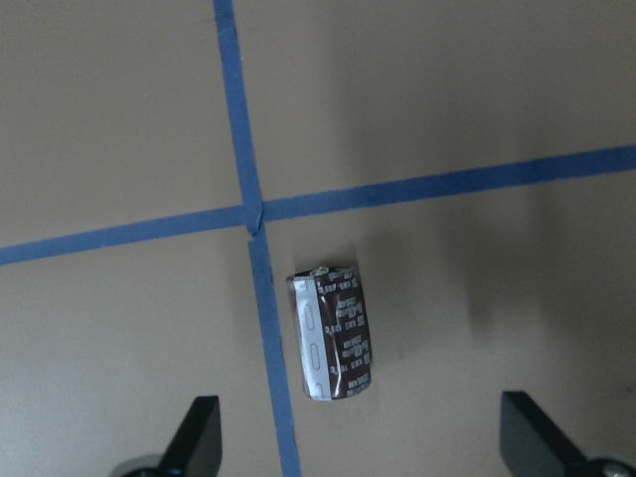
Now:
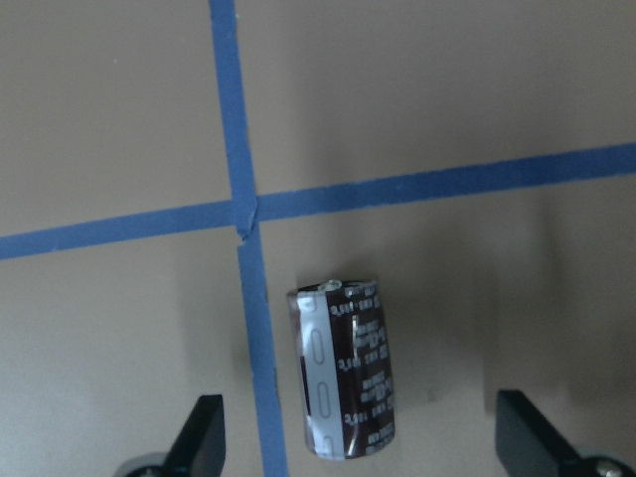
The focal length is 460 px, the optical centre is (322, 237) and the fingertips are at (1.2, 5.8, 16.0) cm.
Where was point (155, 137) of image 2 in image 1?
[180, 156]
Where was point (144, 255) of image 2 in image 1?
[174, 250]
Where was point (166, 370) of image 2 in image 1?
[195, 339]
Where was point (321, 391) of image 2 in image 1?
[313, 350]
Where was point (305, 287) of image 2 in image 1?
[300, 273]
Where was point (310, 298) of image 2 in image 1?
[303, 281]
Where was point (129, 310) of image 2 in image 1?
[164, 293]
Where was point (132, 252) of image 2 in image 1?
[164, 247]
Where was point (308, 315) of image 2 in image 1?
[302, 294]
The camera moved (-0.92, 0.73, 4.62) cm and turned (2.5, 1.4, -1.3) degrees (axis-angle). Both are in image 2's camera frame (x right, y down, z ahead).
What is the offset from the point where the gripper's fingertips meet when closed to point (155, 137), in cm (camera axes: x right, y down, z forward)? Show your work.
Same point in image 1: (180, 156)
Lens distortion: small
Corrected for the turn = (180, 156) rotated by (-2.5, -1.4, 1.3) degrees = (170, 173)
Disparity in y = 173 - 137 = 36 px
Pixels from centre = 173 - 237 = -64 px
Depth = (focal length × move down - pixels from centre × move ahead) / disparity = (460 × 0.73 - (-64) × 4.62) / 36 = (335.8 - (-295.68)) / 36 = 631.48 / 36 = 17.5 cm
Right of the camera = (x - centre x) × depth / focal length = (155 - 322) × 17.5 / 460 = -6.4 cm
Down from the camera = (y - centre y) × depth / focal length = (137 - 237) × 17.5 / 460 = -3.8 cm
From the fingertips = (right, down, depth) - fingertips = (-6.4, -3.8, 17.5) - (1.2, 5.8, 16.0) = (-7.6, -9.6, 1.5) cm
Would closing now pinch that exact spot? no
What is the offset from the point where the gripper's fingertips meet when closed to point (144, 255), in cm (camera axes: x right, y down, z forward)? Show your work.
Same point in image 1: (174, 250)
Lens distortion: small
Corrected for the turn = (174, 250) rotated by (-2.5, -1.4, 1.3) degrees = (161, 267)
Disparity in x = 161 - 144 = 17 px
Pixels from centre = 161 - 322 = -161 px
Depth = (focal length × move right - pixels from centre × move ahead) / disparity = (460 × (-0.92) - (-161) × 4.62) / 17 = (-423.2 - (-743.82)) / 17 = 320.62 / 17 = 18.9 cm
Right of the camera = (x - centre x) × depth / focal length = (144 - 322) × 18.9 / 460 = -7.3 cm
Down from the camera = (y - centre y) × depth / focal length = (255 - 237) × 18.9 / 460 = 0.7 cm
From the fingertips = (right, down, depth) - fingertips = (-7.3, 0.7, 18.9) - (1.2, 5.8, 16.0) = (-8.5, -5.1, 2.9) cm
Would closing now pinch that exact spot? no
